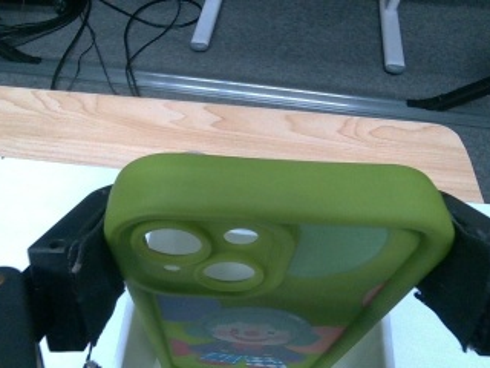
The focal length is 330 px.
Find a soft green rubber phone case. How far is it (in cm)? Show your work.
Location: (273, 250)
Edges: (117, 260), (438, 260)
Span in pixels = 438 − 117 = 321 px
Real span ≈ 7.2 cm
Depth = focal length × real span ÷ span in pixels = 330 × 7.2 ÷ 321 = 7.4 cm
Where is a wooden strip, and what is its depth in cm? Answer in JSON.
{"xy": [35, 124], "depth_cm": 31.8}
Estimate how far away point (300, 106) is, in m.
1.160
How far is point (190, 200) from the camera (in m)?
0.064
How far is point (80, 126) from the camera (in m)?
0.316
